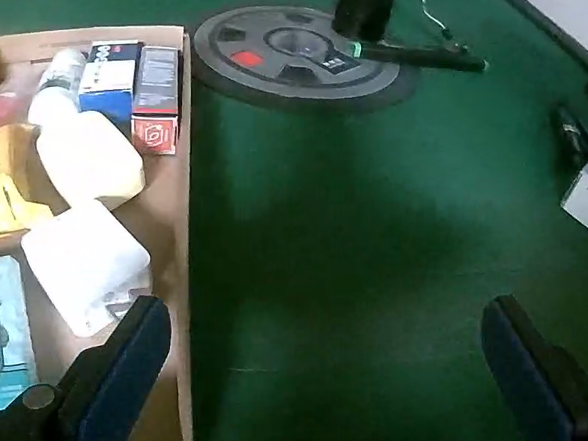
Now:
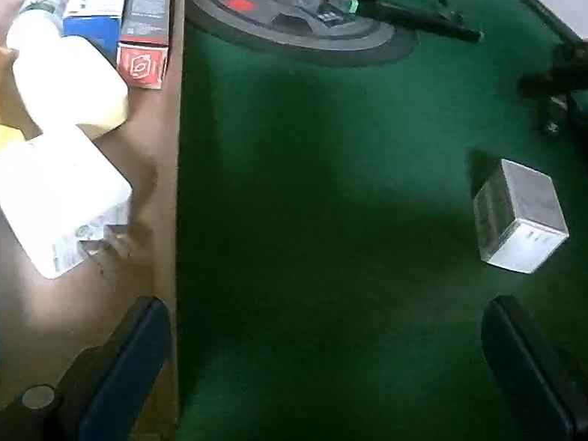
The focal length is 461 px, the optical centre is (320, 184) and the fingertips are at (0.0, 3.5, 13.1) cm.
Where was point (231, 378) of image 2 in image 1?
[249, 414]
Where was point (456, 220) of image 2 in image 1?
[463, 260]
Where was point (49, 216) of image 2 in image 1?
[79, 281]
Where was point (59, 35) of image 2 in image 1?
[76, 111]
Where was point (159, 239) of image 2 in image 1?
[176, 295]
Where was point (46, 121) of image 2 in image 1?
[71, 195]
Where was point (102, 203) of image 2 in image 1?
[124, 270]
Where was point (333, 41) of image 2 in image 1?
[339, 88]
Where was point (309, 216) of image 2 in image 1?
[318, 268]
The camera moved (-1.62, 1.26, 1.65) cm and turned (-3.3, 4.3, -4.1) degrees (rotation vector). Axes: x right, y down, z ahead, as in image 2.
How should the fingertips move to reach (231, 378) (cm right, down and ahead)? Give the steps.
Same point in image 1: (249, 414)
Lens distortion: too large to triangulate
Depth by eye ≈ 15.1 cm
Right of the camera ≈ -3.1 cm
Down from the camera ≈ 6.9 cm
Offset = (right, down, depth) − fingertips = (-3.1, 6.9, 15.1) − (0.0, 3.5, 13.1) = (-3.1, 3.4, 2.0) cm
Would closing now pinch that exact spot? no
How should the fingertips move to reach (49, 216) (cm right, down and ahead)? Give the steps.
Same point in image 1: (79, 281)
Lens distortion: too large to triangulate
Depth by eye ≈ 14.1 cm
Right of the camera ≈ -9.5 cm
Down from the camera ≈ 1.1 cm
Offset = (right, down, depth) − fingertips = (-9.5, 1.1, 14.1) − (0.0, 3.5, 13.1) = (-9.5, -2.4, 1.0) cm
Would closing now pinch that exact spot? no
